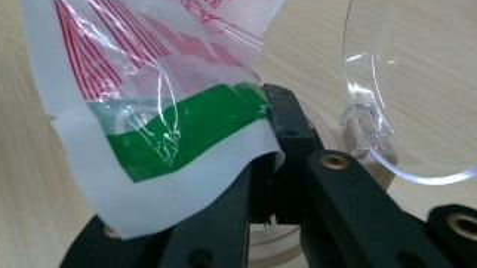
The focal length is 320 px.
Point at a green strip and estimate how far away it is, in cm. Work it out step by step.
Location: (156, 148)
Edges: (179, 102), (202, 153)
Apparent size = sqrt((202 - 179)^2 + (153 - 102)^2) = 56 px
True size ≈ 1.3 cm
Depth = focal length * true size / apparent size = 320 * 1.3 / 56 = 7.4 cm
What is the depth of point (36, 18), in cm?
6.8
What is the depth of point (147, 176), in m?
0.064
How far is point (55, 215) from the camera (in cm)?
22.0
